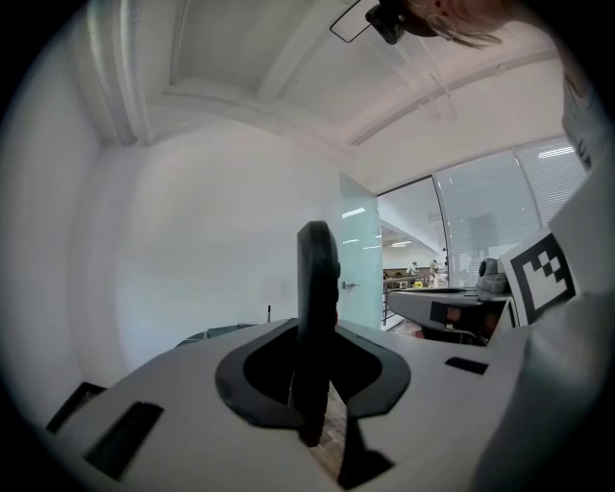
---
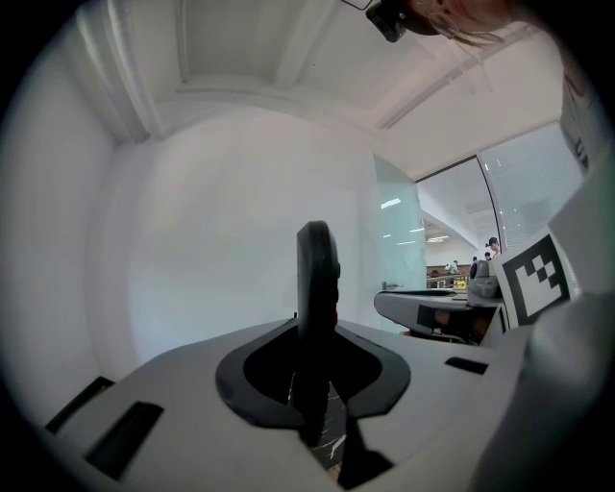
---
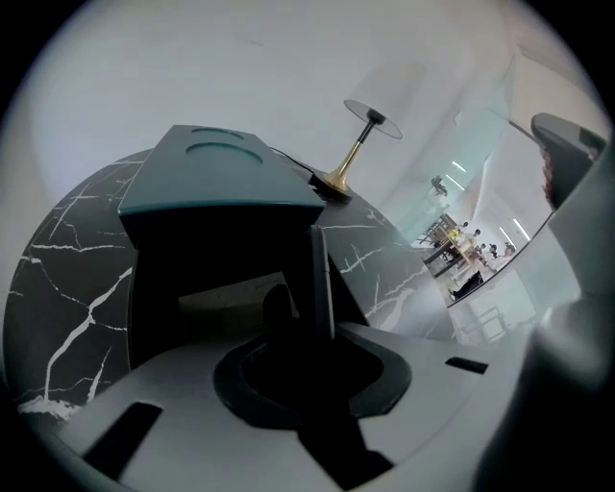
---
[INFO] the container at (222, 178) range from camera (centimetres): 10
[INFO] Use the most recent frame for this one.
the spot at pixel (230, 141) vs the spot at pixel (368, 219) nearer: spot at pixel (230, 141)
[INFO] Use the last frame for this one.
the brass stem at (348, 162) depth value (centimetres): 34
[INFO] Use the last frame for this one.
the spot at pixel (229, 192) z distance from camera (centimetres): 9
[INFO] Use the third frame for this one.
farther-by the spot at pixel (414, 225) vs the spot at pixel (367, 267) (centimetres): 89
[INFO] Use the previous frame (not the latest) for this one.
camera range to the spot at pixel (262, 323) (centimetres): 84
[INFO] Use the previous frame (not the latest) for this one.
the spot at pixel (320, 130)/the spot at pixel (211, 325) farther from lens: spot at pixel (320, 130)
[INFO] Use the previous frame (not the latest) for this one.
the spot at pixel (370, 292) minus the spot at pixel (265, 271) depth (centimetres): 31
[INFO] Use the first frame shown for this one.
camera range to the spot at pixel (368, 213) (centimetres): 188
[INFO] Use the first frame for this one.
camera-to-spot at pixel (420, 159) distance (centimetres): 155
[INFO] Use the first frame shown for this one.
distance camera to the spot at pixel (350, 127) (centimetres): 204
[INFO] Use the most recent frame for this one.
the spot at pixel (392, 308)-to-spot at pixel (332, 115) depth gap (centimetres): 20
